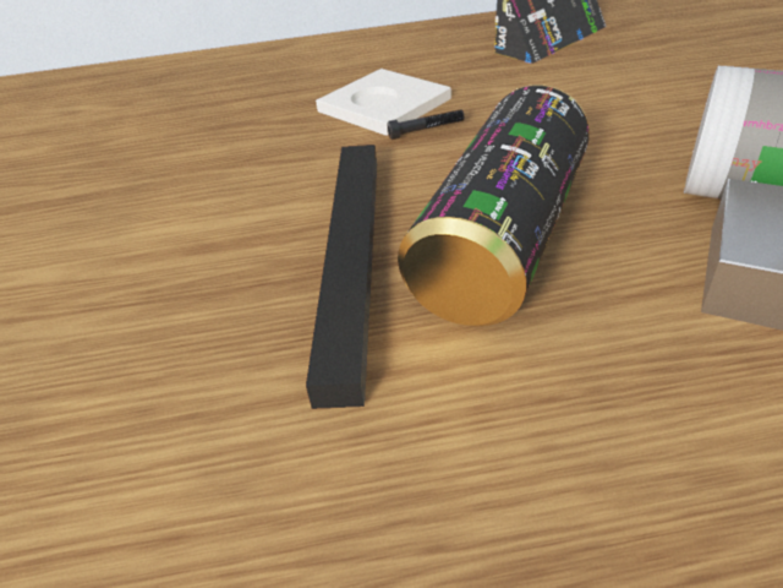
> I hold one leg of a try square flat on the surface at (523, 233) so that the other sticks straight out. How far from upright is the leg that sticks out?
Around 52°.
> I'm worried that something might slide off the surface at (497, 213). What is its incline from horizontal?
Around 25°.
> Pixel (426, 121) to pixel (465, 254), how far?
Around 0.186 m.
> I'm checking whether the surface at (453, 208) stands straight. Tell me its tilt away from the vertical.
Around 80°.
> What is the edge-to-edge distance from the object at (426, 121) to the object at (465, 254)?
Around 0.060 m.
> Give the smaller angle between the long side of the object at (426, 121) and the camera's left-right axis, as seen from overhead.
Around 17°.
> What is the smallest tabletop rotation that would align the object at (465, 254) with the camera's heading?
Around 28°.
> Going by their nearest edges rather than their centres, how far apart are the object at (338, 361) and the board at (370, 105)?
Around 0.038 m.
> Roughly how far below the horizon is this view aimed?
Around 41°.
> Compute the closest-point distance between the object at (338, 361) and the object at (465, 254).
Around 0.016 m.
